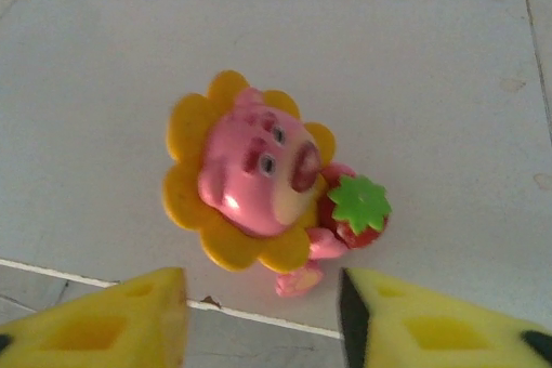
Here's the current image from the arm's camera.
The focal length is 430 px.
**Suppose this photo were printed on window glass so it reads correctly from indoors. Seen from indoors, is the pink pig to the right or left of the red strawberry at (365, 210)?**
left

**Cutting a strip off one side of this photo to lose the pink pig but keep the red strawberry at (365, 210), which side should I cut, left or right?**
left

